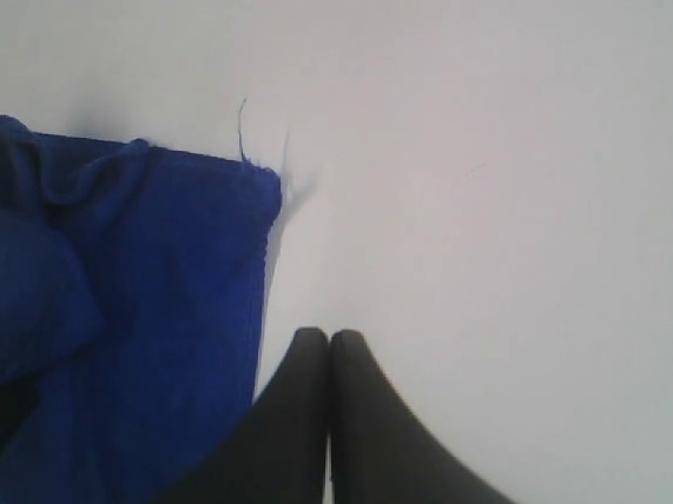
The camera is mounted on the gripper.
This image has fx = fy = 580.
Give an estimate of the distance between the surface at (x=274, y=317) and the surface at (x=131, y=406). [centimetres] A rough figure will do. -> about 9 cm
Give me the depth of the surface at (x=131, y=406). [centimetres] A rough figure will do. -> about 29 cm
What's the z-distance of the surface at (x=274, y=317) from the camera? [centimetres] A rough figure will do. -> about 27 cm
